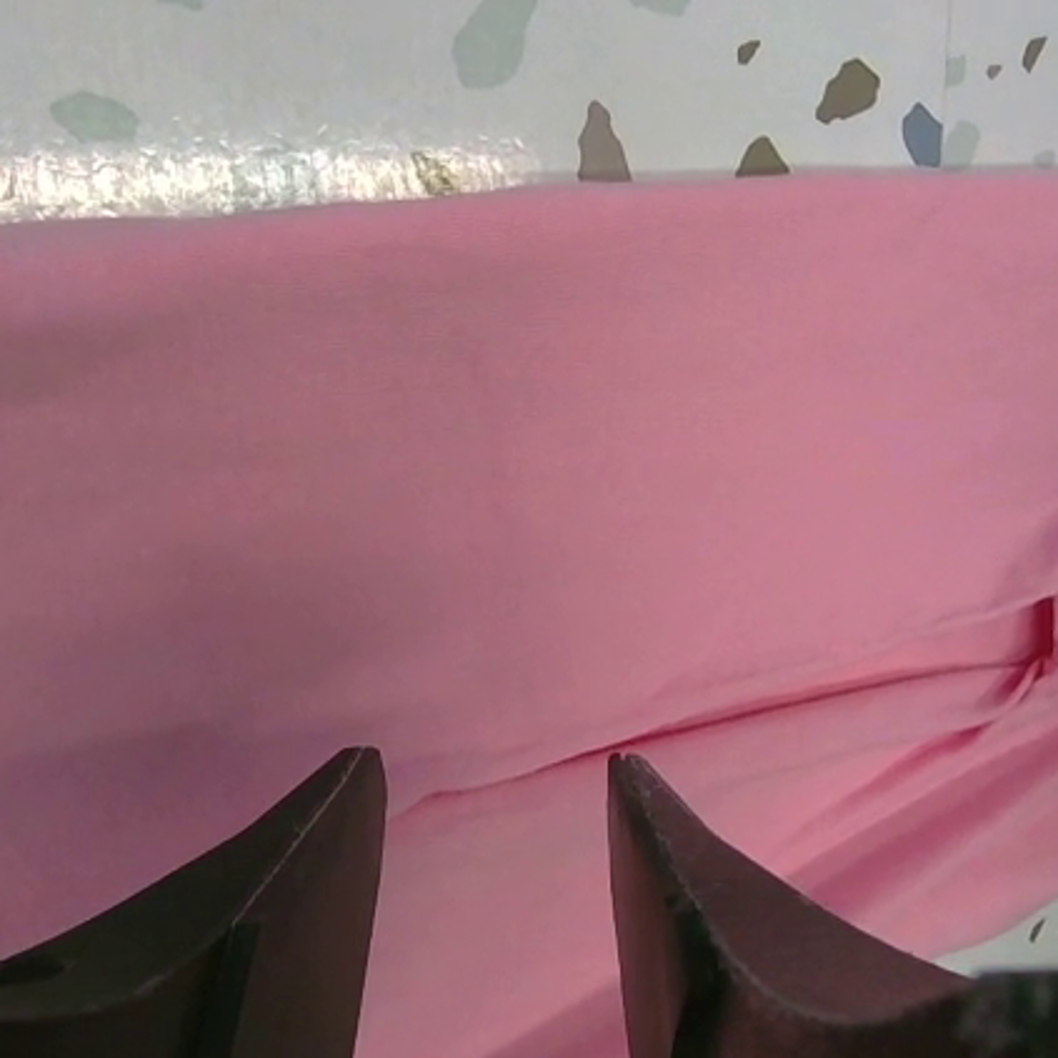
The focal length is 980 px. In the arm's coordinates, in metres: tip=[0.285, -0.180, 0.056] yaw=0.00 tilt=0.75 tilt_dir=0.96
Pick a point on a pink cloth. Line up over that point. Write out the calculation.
Pink cloth: at (894, 501)
Where the gripper would land: (383, 678)
Error right in the image ≈ 0.135 m
Error up in the image ≈ 0.027 m
Image right, in the arm's axes = (cos(yaw), sin(yaw)) = (cos(0.00), sin(0.00)) = (1.000, 0.000)
Image up, in the arm's axes = (-sin(yaw), cos(yaw)) = (0.000, 1.000)
Move = error right × image right + error up × image up = 0.135 × (1.000, 0.000) + 0.027 × (0.000, 1.000) = (0.135, 0.027) m
New position = tip + move = (0.285, -0.180) + (0.135, 0.027) = (0.420, -0.153) m
Length of the move = √(0.135² + 0.027²) = 0.138 m
Lined up to begin with (within 0.02 m)? 0.138 ≥ 0.02, so no
